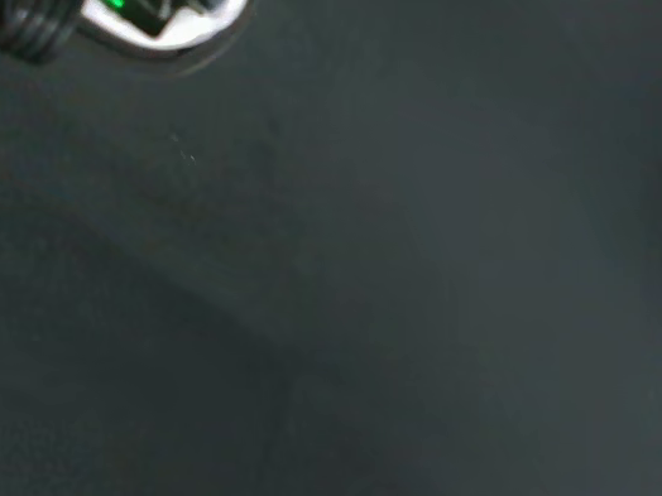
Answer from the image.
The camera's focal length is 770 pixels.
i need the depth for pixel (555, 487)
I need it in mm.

551 mm

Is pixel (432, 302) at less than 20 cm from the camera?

no

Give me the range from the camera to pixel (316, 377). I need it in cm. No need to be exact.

41 cm

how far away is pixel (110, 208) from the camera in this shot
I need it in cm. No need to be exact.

34 cm

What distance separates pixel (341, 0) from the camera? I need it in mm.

487 mm

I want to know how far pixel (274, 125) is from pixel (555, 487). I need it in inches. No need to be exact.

13 in

